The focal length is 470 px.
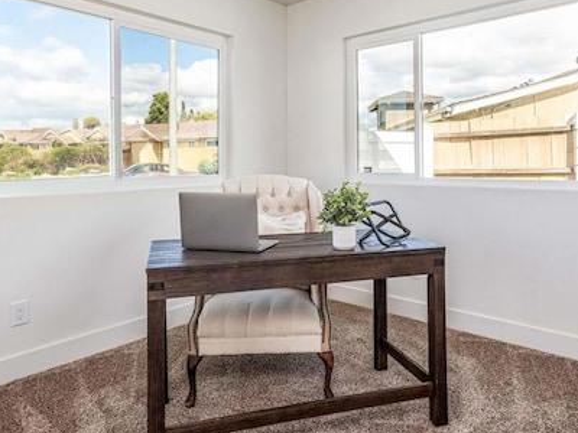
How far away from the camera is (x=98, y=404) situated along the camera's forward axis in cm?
228

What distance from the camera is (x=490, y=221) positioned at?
9.80 ft

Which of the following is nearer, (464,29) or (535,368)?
(535,368)

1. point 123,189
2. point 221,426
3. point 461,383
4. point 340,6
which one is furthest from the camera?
point 340,6

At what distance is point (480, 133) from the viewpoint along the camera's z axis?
10.2 ft

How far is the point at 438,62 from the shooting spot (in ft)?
10.7

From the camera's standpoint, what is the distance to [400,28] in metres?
3.37

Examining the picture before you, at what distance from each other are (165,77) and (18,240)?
4.76 feet

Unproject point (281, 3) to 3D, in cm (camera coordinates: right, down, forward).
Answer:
(-6, -182, 397)

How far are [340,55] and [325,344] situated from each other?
2.45 meters

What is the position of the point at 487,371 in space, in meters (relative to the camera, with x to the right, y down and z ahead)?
(1.06, 0.82, 2.51)

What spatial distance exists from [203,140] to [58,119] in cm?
106

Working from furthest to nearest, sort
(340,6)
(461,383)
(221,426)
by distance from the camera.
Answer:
(340,6) → (461,383) → (221,426)

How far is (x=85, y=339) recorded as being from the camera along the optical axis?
9.41 feet

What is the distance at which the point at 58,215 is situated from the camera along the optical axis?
2729 mm

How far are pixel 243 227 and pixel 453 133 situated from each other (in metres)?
1.99

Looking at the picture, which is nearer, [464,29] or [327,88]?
[464,29]

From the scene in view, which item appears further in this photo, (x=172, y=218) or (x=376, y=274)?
(x=172, y=218)

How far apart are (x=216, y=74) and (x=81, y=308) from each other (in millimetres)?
1945

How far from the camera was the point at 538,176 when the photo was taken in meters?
2.86

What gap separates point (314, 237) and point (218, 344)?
0.65 metres

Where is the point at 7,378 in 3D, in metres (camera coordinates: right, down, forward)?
(-1.44, 0.83, 2.54)

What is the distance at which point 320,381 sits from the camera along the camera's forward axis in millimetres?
2433
